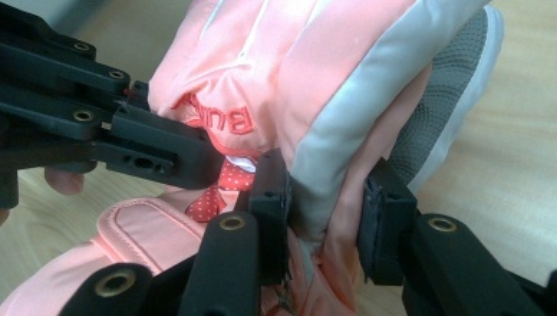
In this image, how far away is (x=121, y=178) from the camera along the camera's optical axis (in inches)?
9.12

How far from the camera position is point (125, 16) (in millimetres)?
217

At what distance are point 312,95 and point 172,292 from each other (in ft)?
0.167

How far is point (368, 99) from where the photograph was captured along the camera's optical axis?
0.068 metres

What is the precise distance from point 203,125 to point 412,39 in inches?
2.45

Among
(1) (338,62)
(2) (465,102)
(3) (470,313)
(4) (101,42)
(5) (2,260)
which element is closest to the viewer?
(3) (470,313)

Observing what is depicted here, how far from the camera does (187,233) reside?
0.084m

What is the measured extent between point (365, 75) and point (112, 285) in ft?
0.205

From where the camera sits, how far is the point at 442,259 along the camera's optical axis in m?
0.057

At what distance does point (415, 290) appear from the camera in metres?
0.069

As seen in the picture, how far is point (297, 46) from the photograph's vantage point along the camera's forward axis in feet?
0.243

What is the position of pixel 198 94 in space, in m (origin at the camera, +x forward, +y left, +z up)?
(0.090, 0.023, 0.018)

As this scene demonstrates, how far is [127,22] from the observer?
0.220 meters

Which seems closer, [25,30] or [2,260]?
[25,30]

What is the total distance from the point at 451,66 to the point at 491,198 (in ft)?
0.263

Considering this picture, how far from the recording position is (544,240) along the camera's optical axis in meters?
0.136

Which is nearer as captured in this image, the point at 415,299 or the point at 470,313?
the point at 470,313

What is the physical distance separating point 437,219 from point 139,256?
73 mm

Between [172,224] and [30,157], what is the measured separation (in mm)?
43

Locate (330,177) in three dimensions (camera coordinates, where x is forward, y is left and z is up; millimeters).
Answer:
(79, -13, -5)

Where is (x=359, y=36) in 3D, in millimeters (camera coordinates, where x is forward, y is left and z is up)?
(65, -17, 25)

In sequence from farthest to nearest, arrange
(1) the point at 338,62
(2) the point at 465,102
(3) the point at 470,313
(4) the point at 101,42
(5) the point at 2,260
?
1. (5) the point at 2,260
2. (4) the point at 101,42
3. (2) the point at 465,102
4. (1) the point at 338,62
5. (3) the point at 470,313
